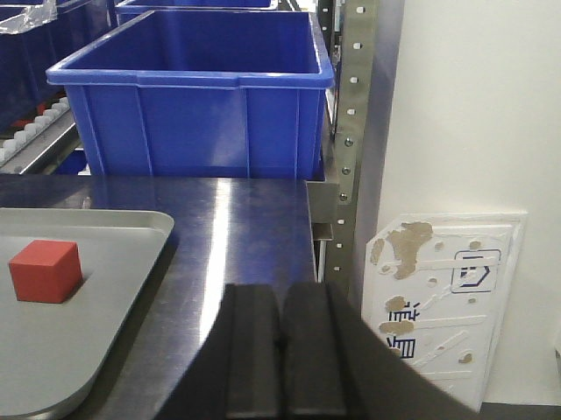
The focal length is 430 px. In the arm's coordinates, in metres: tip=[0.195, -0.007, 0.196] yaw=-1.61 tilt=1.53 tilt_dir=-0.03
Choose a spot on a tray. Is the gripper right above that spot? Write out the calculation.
Tray: at (131, 262)
Spot straight below the gripper: (280, 303)
Offset right in the picture ≈ -0.134 m
Offset up in the picture ≈ 0.235 m
Picture right, in the arm's axes = (cos(yaw), sin(yaw)) = (cos(-1.61), sin(-1.61)) = (-0.039, -0.999)
Picture up, in the arm's axes = (-sin(yaw), cos(yaw)) = (0.999, -0.039)
Move = offset right × picture right + offset up × picture up = -0.134 × (-0.039, -0.999) + 0.235 × (0.999, -0.039) = (0.240, 0.125) m
Target = tip + move = (0.195, -0.007) + (0.240, 0.125) = (0.435, 0.118) m
Length of the move = √(0.240² + 0.125²) = 0.271 m
Lined up (within 0.02 m)? 0.271 ≥ 0.02, so no
